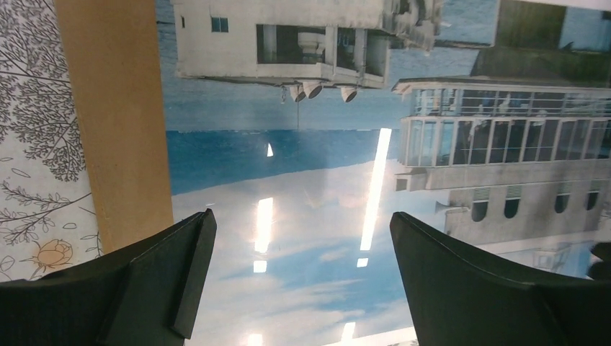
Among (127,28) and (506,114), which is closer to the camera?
(127,28)

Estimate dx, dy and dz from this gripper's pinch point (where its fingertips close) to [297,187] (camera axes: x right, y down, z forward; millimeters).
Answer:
(-5, -11, 68)

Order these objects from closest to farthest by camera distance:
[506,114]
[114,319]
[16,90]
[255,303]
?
1. [114,319]
2. [16,90]
3. [255,303]
4. [506,114]

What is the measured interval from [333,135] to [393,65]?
64mm

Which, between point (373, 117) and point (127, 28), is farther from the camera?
point (373, 117)

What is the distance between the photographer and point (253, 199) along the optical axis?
211 millimetres

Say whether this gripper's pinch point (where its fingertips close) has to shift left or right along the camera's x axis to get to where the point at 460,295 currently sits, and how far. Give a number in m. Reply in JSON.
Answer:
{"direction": "right", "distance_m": 0.044}

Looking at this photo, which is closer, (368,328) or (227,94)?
(227,94)

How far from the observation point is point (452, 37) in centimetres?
22.3

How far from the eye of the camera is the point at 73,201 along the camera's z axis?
184 mm

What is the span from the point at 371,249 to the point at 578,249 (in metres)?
0.237

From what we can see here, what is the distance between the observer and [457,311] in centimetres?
8.5

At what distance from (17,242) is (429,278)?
0.226 m

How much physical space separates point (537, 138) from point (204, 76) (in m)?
0.274

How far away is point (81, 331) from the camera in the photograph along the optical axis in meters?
0.062

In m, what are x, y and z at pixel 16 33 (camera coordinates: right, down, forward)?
(-0.151, -0.074, 0.160)

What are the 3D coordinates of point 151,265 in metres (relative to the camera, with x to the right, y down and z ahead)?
(-0.045, 0.026, 0.089)

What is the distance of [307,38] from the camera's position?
196 millimetres

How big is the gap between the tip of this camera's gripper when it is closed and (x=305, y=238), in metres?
0.082

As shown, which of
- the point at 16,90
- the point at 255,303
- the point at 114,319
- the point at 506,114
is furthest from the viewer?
the point at 506,114

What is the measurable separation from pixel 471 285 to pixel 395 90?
16.9 centimetres

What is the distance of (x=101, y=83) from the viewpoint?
17.3cm

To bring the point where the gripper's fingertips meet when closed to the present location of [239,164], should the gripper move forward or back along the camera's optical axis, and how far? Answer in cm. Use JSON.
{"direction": "forward", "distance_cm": 5.4}

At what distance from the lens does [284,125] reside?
0.205 meters

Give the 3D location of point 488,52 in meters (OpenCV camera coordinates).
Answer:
(0.138, -0.094, 0.233)

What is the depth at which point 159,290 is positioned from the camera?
0.093m

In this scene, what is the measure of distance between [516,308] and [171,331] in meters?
0.099
